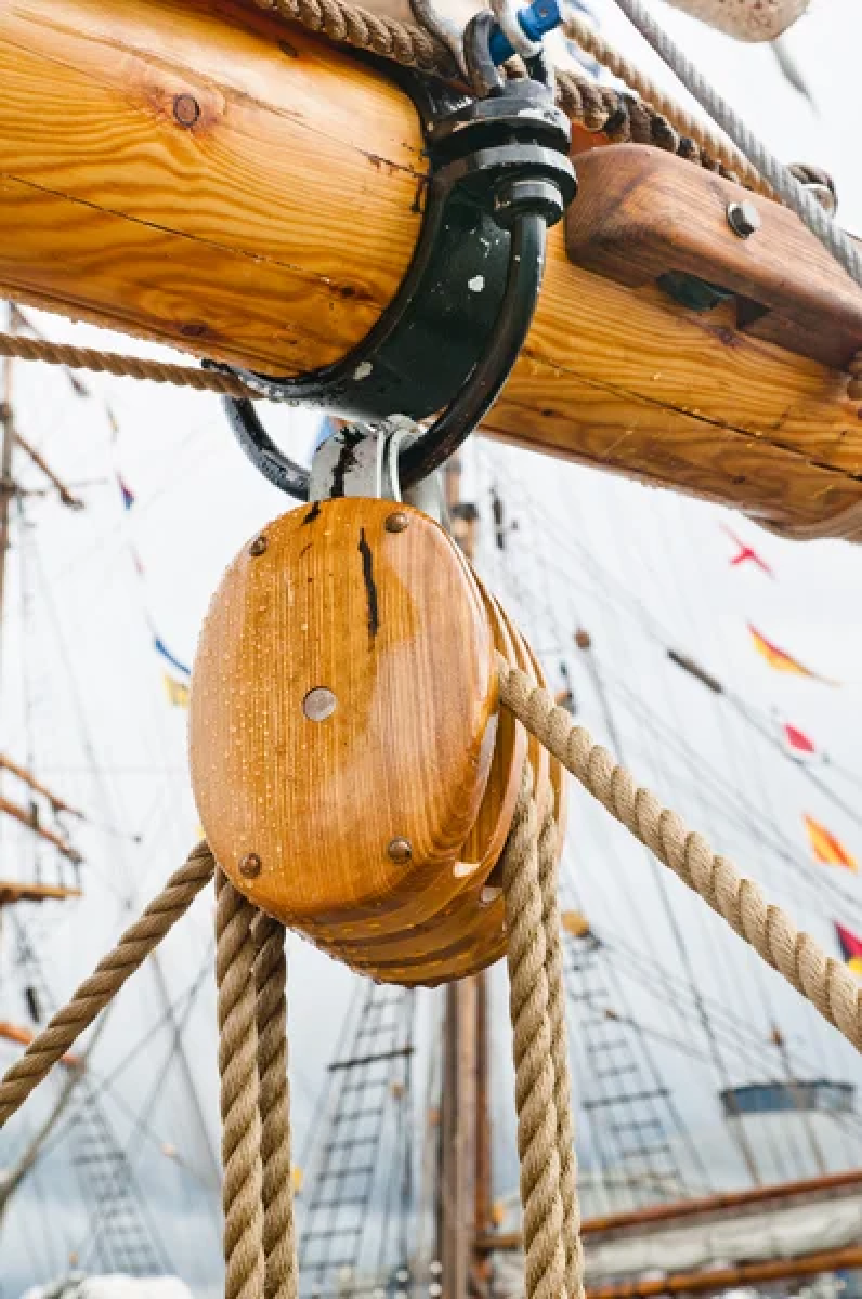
The wooden pulley block at 343,719 — how wide is it in reality? Measure in metres.
0.18 meters
Estimate the physical length of the wooden pulley block at 343,719 from the picture. Measure in metres.
0.26 meters
Calculate the distance from the black metal fitting at 449,273 to the wooden pulley block at 343,719. Measure in metres.
0.33 meters
What distance is the wooden pulley block at 343,719 from the camera at? Measure in metres.
1.24 meters
